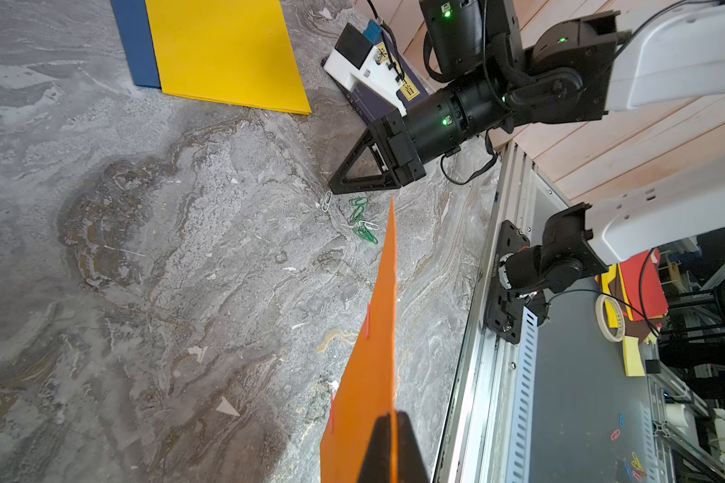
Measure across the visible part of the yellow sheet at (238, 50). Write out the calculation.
Actual size: about 14.6 cm
Edges: (154, 50), (292, 50)
Size in pixels = 292 - 154 = 138 px
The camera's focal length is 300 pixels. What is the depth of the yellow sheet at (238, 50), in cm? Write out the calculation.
Depth = focal length * actual size / size in pixels = 300 * 14.6 / 138 = 31.7 cm
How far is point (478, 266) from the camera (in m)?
0.456
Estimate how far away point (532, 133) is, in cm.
61.2
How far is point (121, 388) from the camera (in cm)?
21.2
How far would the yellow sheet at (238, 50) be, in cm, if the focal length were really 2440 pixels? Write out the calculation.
Depth = focal length * actual size / size in pixels = 2440 * 14.6 / 138 = 258.1 cm
